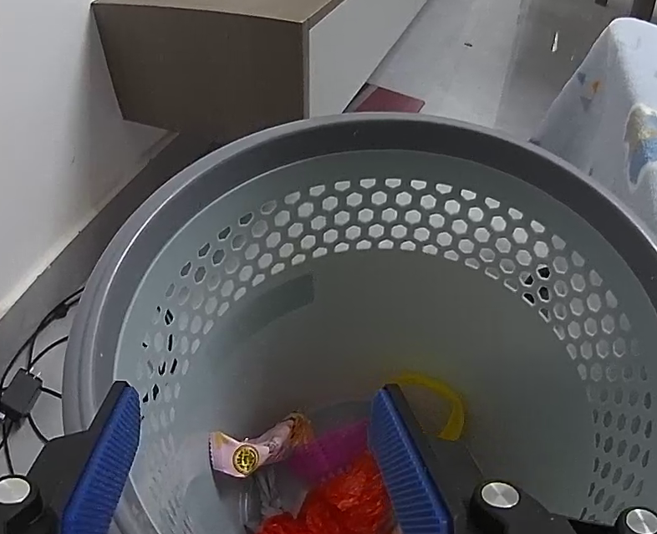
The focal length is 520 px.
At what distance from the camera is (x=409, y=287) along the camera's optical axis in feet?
1.096

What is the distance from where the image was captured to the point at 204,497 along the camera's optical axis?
26.8 centimetres

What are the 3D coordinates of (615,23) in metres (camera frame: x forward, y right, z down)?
(0.465, 0.332, -0.266)

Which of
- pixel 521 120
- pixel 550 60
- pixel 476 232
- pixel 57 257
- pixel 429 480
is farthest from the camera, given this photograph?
pixel 550 60

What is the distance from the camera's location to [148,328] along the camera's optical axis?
0.709ft

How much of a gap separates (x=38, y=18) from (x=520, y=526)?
0.681 meters

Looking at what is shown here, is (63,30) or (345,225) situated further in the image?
(63,30)

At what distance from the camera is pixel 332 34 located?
59.9 centimetres

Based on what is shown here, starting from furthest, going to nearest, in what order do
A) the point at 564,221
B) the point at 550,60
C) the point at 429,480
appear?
the point at 550,60 > the point at 564,221 > the point at 429,480

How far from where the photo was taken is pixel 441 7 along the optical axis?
5.073 ft

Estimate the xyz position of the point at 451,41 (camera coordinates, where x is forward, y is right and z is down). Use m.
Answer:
(1.363, 0.374, -0.647)

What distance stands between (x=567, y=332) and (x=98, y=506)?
263mm

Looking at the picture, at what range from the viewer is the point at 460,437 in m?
0.391

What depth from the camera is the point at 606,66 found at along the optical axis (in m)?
0.444

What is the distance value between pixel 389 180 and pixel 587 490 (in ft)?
0.659

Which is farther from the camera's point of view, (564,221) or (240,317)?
(240,317)

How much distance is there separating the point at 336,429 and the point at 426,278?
14.6 centimetres

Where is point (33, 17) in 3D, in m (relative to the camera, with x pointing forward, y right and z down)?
(0.501, -0.352, -0.312)

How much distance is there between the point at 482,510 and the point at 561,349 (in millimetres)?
234

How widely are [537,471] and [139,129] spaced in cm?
74.3

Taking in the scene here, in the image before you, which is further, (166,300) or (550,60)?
(550,60)

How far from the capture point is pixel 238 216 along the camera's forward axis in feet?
0.847

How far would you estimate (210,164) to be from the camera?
232mm
